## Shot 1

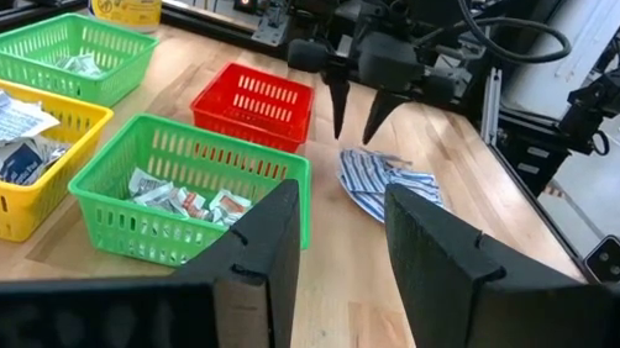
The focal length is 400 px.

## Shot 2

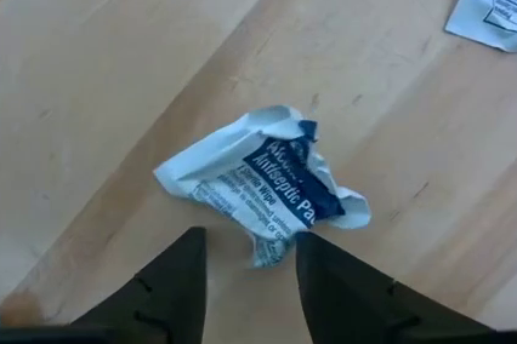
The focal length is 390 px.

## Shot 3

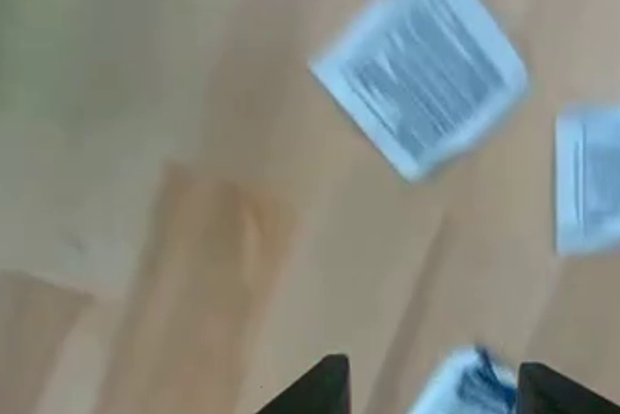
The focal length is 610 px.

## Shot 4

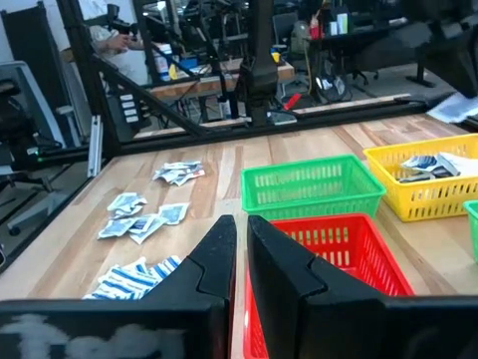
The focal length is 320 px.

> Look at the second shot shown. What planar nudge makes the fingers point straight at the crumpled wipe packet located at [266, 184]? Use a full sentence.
Aiming the tool tip at the crumpled wipe packet located at [266, 184] without moving forward requires 0.1 inches to the right and 0.7 inches up.
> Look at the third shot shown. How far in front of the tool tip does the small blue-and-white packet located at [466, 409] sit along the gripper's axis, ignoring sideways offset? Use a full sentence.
The remaining forward travel before the fingers are even with the small blue-and-white packet located at [466, 409] is 3.8 inches.
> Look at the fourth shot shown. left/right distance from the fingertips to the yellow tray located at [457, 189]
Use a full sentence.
Seen from the wrist camera, the yellow tray located at [457, 189] is offset from the fingertips by 9.6 inches to the right.
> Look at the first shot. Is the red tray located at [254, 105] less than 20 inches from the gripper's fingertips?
yep
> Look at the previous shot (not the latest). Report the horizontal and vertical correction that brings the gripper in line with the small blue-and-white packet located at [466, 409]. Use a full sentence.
For a straight-on approach to the small blue-and-white packet located at [466, 409], shift the end effector 0.7 inches to the right and 2.5 inches down.
